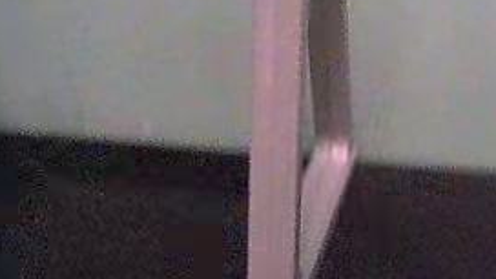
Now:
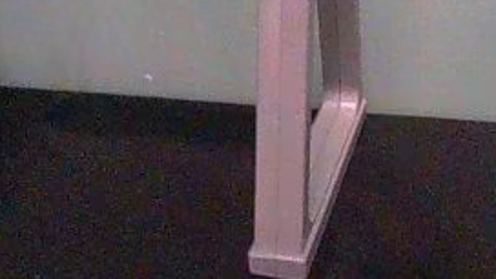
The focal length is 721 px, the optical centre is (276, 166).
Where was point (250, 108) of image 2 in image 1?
[242, 158]
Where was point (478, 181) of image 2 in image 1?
[466, 230]
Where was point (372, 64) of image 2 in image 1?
[362, 116]
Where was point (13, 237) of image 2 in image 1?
out of view
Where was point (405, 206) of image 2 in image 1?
[395, 255]
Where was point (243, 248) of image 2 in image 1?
out of view
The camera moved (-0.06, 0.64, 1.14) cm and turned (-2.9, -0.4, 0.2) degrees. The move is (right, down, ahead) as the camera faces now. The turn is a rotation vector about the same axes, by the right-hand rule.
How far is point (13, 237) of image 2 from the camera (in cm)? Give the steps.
Same point in image 1: out of view, so can't triangulate
Depth by eye ~ 34.6 cm
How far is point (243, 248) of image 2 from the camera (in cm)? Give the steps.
Same point in image 1: out of view, so can't triangulate
Depth by eye ~ 33.2 cm
